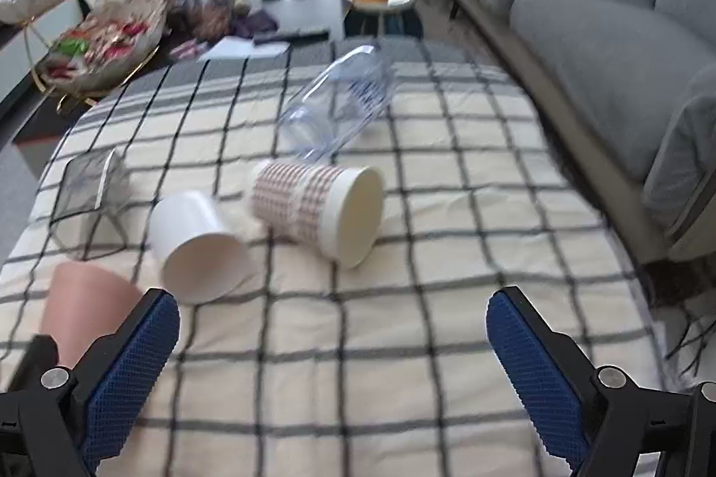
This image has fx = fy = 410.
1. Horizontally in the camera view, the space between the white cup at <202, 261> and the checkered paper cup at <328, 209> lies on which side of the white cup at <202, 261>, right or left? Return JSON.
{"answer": "right"}
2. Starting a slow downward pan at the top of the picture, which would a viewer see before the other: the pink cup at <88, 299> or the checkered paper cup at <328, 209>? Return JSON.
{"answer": "the checkered paper cup"}
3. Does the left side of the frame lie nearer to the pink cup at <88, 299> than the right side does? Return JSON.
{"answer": "yes"}
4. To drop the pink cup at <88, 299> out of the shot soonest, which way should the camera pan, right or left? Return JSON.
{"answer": "right"}
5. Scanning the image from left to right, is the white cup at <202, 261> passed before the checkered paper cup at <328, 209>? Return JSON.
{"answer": "yes"}
